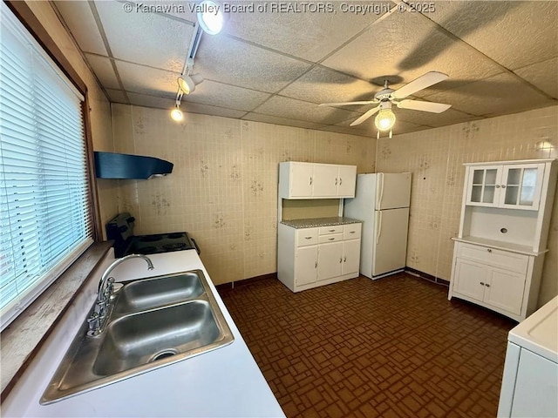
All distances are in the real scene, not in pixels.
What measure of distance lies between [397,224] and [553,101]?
1998 millimetres

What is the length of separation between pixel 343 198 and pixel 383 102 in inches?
78.3

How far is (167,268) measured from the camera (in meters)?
1.62

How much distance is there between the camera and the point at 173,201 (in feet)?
8.77

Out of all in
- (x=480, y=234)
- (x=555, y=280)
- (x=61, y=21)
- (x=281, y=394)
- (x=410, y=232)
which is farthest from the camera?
(x=410, y=232)

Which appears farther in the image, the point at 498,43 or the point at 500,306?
the point at 500,306

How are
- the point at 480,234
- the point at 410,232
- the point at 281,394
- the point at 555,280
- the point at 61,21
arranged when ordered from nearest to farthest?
the point at 61,21, the point at 281,394, the point at 555,280, the point at 480,234, the point at 410,232

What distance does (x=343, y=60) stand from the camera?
149 cm

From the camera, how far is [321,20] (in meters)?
1.13

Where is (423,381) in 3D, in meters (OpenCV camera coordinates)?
(1.07, 1.29, 1.67)

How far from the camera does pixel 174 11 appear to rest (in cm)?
108

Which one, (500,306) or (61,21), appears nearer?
(61,21)

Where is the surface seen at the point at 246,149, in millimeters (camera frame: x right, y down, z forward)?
(-440, -804, 3023)

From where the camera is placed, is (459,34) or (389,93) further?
(389,93)

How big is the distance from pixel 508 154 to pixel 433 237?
4.34 ft

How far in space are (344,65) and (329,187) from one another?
6.11 ft

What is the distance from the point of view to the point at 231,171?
2.96 metres

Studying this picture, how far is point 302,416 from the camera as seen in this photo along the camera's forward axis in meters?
1.43

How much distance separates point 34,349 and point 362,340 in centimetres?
223

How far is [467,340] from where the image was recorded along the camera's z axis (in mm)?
2119

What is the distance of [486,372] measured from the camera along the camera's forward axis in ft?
5.75

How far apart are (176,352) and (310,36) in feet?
5.99

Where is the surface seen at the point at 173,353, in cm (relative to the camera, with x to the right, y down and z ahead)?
(-53, 73, 113)
